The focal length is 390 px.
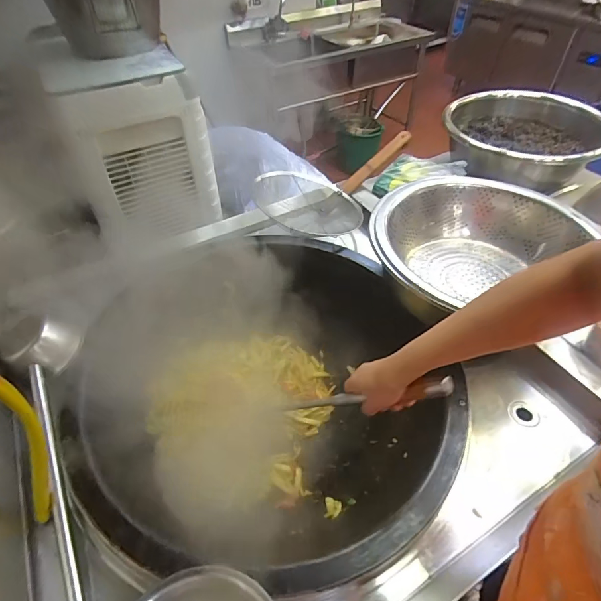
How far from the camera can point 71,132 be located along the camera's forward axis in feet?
3.07

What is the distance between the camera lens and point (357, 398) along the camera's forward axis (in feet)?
2.05

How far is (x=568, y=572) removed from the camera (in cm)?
31.4

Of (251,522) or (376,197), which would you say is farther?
(376,197)

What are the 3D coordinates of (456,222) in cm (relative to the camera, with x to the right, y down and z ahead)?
(37.2, -18.8, 96.2)

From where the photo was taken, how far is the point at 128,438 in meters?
0.70

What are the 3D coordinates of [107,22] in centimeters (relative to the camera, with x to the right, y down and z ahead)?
(-48.3, -69.1, 94.7)

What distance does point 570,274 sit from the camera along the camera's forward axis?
1.392ft

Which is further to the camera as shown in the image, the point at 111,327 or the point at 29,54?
the point at 29,54

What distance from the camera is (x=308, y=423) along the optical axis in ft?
3.05

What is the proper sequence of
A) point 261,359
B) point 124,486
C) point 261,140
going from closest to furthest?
point 124,486, point 261,359, point 261,140

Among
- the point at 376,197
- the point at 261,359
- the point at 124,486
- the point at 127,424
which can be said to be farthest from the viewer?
the point at 376,197

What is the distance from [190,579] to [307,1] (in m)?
2.75

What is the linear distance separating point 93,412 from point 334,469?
19.51 inches

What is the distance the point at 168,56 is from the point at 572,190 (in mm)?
1199

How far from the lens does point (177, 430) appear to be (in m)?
0.81

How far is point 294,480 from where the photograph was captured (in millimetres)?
826

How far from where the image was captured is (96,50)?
107.3cm

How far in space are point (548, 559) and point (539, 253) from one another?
727 millimetres

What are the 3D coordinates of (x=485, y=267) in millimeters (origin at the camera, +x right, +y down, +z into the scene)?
(422, -76, 924)

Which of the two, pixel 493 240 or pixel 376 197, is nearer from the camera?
pixel 493 240

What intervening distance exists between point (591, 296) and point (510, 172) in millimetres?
860

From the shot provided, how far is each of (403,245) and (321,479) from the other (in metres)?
0.56
